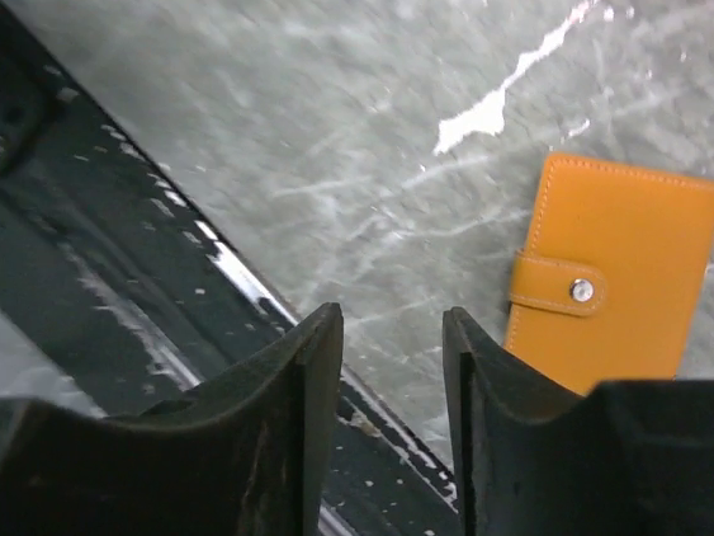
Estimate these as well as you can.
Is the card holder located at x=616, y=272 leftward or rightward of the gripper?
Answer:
right
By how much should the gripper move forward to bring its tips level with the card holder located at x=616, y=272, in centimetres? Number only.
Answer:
4.3
